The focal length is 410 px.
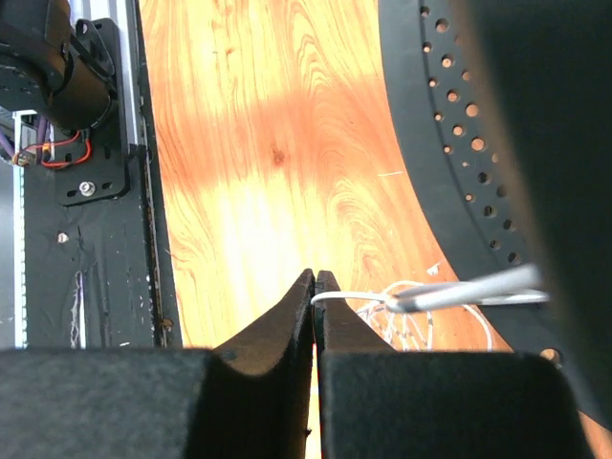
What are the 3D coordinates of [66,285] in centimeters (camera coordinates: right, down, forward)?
(-21.8, 5.1, 39.1)

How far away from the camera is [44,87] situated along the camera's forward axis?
1.082 ft

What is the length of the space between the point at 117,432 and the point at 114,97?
17.84 inches

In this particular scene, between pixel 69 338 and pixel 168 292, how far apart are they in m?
0.095

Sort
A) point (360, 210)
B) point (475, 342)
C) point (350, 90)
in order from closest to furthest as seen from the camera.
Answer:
point (475, 342) → point (360, 210) → point (350, 90)

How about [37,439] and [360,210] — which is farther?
[360,210]

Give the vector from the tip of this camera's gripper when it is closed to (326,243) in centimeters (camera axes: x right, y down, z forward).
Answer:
(1.4, -0.6, 21.5)

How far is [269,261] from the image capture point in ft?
1.212

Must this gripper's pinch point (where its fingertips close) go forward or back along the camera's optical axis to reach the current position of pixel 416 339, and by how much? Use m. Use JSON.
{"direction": "forward", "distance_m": 0.184}

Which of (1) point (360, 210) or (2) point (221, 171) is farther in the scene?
(2) point (221, 171)

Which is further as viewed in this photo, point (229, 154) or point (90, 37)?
point (90, 37)

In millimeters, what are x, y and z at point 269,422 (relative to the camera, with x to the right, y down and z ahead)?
(-5, 26, 55)

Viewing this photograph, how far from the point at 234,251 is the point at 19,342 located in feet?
0.689

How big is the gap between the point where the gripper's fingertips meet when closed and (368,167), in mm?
243

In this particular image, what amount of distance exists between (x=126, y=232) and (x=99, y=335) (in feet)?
0.309

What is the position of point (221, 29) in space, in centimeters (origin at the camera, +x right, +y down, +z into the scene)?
(-8.7, -20.9, 43.3)

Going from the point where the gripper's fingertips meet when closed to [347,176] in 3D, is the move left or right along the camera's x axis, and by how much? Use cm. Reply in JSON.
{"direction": "right", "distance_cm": 3.4}

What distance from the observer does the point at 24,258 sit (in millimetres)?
404

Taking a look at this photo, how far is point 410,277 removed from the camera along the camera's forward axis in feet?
1.136

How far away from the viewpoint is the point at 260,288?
1.199 feet

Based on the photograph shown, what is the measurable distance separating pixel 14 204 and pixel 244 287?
24.8 centimetres

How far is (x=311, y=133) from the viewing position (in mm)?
390

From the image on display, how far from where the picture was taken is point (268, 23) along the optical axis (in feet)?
1.395

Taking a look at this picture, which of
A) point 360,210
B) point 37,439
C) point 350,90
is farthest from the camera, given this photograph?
point 350,90

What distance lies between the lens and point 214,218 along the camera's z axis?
387 millimetres

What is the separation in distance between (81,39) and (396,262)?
38.8cm

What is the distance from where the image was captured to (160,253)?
394mm
